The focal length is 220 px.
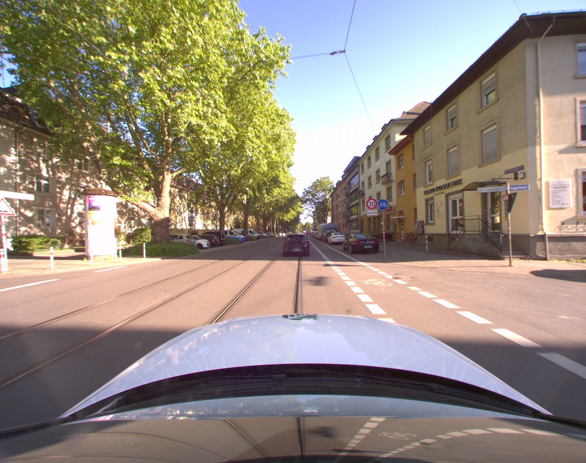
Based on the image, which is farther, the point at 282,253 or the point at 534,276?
the point at 282,253

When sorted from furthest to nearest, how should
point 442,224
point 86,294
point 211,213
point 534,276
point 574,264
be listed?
1. point 211,213
2. point 442,224
3. point 574,264
4. point 534,276
5. point 86,294

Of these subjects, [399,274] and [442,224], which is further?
[442,224]

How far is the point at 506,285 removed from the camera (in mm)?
6008

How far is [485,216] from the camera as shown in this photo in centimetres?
1188

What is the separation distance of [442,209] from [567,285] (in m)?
10.3

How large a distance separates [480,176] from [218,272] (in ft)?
47.3

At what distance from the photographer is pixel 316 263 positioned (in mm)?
10569

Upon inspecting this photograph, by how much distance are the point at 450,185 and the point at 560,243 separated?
245 inches

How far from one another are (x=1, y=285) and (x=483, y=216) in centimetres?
2018

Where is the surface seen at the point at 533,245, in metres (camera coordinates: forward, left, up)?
(9.52, -10.28, -0.67)

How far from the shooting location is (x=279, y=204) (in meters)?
63.5

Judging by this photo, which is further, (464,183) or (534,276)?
(464,183)

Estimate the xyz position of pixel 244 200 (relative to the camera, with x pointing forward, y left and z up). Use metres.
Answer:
(43.85, 10.60, 5.94)

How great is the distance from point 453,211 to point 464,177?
2405 millimetres

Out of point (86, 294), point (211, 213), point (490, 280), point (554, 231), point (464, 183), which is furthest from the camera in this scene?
point (211, 213)

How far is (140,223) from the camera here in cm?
3077

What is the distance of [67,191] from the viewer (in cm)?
2120

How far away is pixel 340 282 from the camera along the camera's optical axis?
6.63 metres

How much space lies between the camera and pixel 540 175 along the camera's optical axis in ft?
31.1

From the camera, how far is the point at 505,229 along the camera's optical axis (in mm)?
10711

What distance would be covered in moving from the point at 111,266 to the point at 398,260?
46.4 ft

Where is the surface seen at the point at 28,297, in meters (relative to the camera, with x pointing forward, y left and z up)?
(5.64, 6.91, -1.70)
